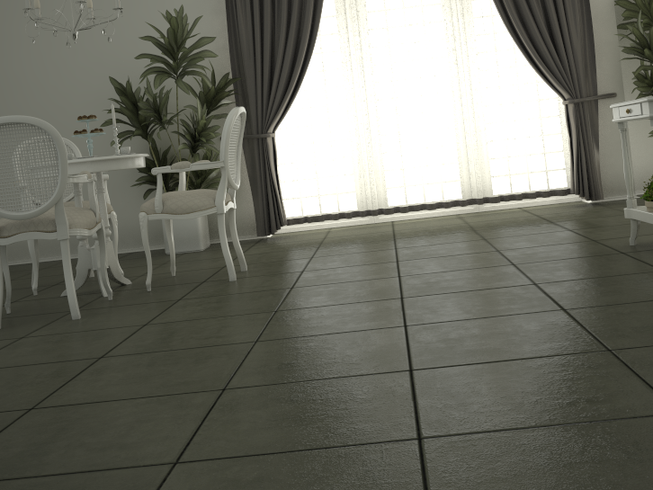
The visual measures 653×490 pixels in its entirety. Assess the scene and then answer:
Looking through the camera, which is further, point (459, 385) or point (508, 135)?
point (508, 135)

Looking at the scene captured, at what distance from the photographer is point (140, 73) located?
7322 mm

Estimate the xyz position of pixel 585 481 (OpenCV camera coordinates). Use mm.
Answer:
(510, 461, 1606)

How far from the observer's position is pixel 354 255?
5.40 metres

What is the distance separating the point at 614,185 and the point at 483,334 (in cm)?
483

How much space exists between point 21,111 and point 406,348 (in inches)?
230

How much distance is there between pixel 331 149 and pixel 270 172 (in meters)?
0.61

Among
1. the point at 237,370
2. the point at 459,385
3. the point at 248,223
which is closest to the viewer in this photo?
the point at 459,385

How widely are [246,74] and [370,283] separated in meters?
3.42

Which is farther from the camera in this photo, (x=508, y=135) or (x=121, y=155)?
(x=508, y=135)

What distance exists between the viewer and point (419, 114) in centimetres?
709

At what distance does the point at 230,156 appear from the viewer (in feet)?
16.2

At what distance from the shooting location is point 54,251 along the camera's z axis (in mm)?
7579

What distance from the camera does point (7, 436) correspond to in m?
2.37

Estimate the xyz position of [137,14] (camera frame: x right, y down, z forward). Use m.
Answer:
(-1.77, -2.14, 7.26)

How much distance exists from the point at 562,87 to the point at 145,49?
12.5 ft

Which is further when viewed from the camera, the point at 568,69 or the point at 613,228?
the point at 568,69

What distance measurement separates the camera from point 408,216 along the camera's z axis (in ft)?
24.8

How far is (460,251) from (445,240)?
0.64 metres

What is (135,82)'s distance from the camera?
734 cm

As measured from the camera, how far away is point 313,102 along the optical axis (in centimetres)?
717

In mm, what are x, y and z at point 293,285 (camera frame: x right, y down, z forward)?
(-180, 219, 4448)

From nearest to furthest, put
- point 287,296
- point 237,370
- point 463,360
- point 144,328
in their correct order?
point 463,360 → point 237,370 → point 144,328 → point 287,296
